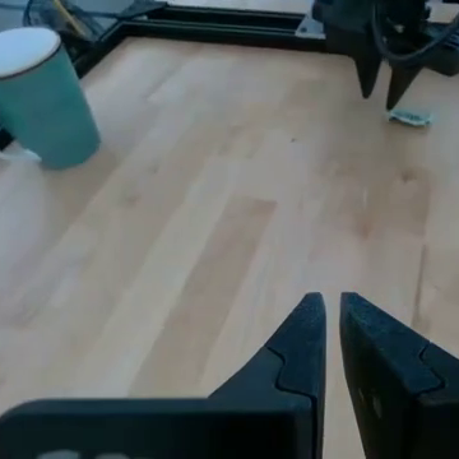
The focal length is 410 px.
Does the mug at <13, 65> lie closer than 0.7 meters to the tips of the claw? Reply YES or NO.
YES
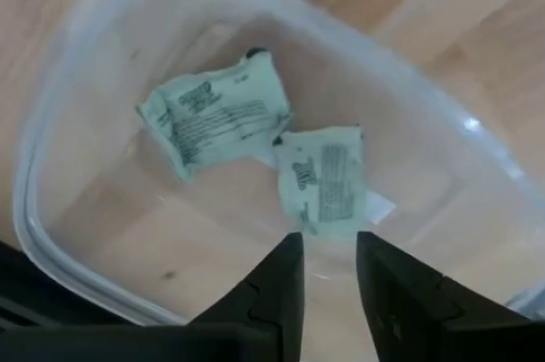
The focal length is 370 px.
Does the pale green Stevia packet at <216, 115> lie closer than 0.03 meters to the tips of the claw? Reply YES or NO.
NO
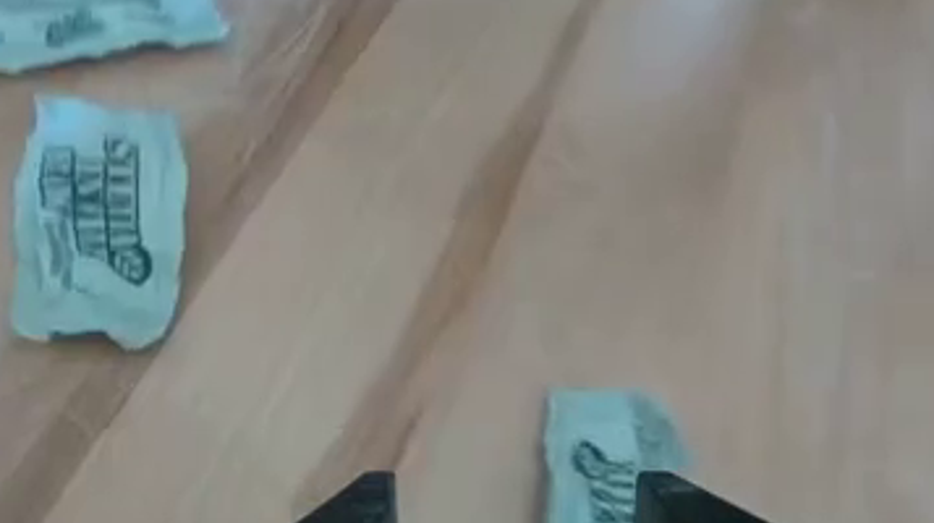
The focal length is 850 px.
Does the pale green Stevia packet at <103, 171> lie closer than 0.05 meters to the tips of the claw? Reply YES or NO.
NO
